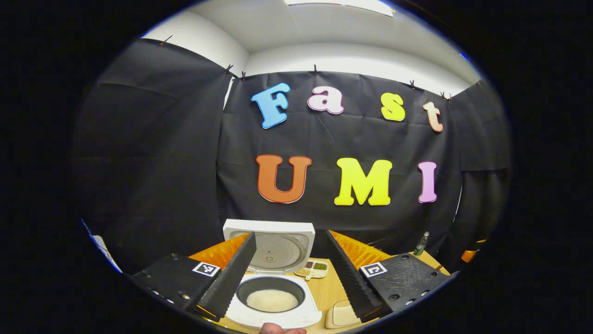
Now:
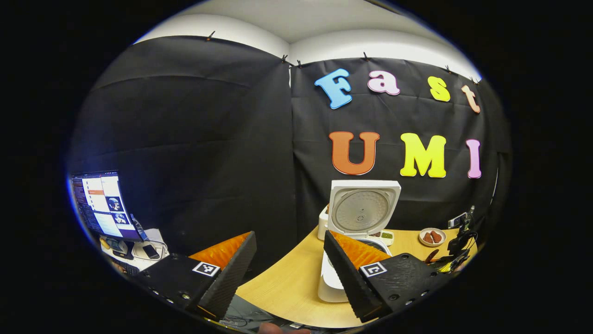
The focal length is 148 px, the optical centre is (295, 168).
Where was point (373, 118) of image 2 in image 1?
[307, 141]
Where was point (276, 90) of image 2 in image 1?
[209, 104]
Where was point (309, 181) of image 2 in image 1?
[233, 206]
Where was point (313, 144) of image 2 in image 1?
[239, 166]
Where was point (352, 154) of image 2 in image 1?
[280, 180]
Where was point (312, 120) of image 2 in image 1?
[241, 140]
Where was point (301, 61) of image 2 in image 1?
[246, 73]
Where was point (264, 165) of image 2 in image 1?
[183, 188]
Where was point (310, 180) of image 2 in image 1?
[235, 205]
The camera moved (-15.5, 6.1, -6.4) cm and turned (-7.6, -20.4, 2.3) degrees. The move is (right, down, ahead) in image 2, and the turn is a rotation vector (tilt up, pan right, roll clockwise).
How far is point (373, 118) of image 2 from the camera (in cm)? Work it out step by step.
Same point in image 1: (307, 141)
Lens distortion: too large to triangulate
Depth by eye ≈ 79.2 cm
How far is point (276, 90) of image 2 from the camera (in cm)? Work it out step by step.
Same point in image 1: (209, 104)
Lens distortion: too large to triangulate
Depth by eye ≈ 89.0 cm
